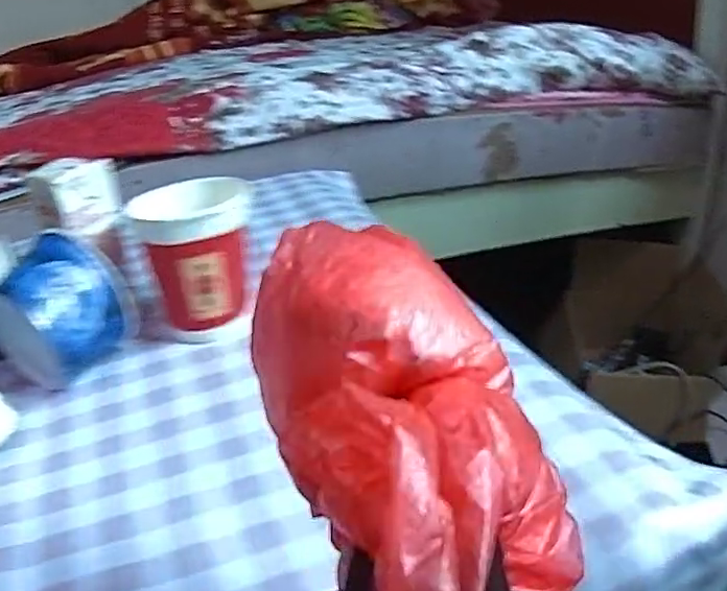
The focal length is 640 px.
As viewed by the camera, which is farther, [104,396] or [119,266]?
[119,266]

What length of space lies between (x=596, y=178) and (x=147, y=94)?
0.647 m

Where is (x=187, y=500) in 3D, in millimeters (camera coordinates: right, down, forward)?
(-75, 83, 250)

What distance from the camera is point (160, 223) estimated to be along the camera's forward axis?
0.327 meters

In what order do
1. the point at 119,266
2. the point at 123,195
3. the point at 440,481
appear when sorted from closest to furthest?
the point at 440,481 → the point at 119,266 → the point at 123,195

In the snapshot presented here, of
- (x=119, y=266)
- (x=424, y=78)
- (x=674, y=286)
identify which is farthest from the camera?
(x=674, y=286)

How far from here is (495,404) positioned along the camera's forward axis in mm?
114

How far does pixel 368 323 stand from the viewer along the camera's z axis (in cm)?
11.6

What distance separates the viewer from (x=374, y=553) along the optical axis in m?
0.098

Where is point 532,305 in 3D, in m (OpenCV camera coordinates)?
(0.313, 0.015, 1.163)

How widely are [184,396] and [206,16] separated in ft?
4.584

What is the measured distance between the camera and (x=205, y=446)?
0.925 feet

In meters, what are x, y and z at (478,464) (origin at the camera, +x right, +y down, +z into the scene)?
(0.020, 0.029, 0.105)

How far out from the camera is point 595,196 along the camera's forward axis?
92.8 centimetres

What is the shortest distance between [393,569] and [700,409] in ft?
2.962

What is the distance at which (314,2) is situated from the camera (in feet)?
4.612

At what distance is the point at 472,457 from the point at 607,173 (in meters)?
0.906

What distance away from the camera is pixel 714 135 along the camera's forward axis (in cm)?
95.6

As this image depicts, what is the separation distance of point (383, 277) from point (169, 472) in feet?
0.619

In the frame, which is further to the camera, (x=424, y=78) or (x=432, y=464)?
(x=424, y=78)

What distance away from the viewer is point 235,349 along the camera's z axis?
0.356 meters

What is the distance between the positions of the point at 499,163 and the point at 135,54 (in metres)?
0.965

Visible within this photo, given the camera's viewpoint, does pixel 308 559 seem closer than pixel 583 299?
Yes
